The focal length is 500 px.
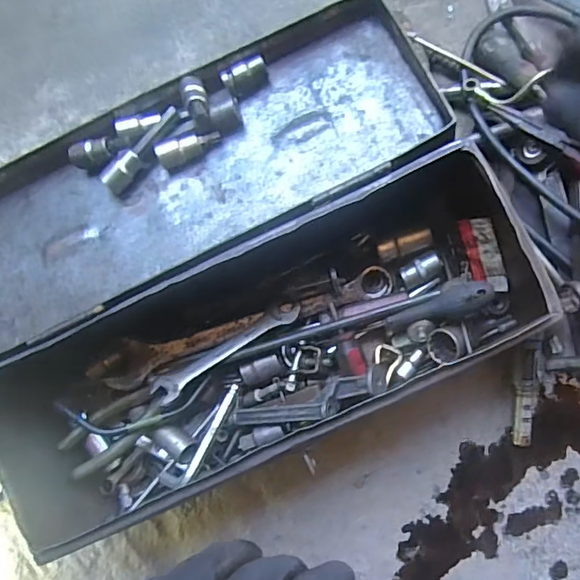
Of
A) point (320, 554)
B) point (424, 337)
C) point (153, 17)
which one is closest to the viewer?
point (424, 337)

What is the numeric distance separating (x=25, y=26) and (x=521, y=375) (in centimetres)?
65.1

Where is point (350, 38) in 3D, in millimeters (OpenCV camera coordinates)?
(58, -219, 464)

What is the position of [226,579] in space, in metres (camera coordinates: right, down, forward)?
(-0.024, 0.118, 0.197)

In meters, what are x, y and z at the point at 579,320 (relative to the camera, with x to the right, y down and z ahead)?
(0.288, 0.031, 0.463)

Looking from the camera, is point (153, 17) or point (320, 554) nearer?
point (320, 554)

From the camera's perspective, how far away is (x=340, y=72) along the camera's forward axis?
45.6 cm

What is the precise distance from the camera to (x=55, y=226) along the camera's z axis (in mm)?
482

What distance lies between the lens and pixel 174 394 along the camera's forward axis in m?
0.463

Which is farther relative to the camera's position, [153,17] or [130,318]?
[153,17]

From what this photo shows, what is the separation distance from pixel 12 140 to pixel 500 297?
549 millimetres

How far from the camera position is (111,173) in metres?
0.453

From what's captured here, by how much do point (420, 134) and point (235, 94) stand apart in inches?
6.49

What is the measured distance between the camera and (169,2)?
0.602 metres

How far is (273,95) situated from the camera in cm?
46.7

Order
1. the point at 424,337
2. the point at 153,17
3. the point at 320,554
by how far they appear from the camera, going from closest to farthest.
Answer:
the point at 424,337, the point at 320,554, the point at 153,17

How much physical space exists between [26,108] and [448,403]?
0.557m

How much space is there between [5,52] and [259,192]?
0.374 m

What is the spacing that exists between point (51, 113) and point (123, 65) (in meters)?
0.094

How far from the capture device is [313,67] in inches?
18.33

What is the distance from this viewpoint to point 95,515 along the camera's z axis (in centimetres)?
50.5

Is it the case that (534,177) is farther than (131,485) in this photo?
No

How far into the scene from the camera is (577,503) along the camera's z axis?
45.7 centimetres
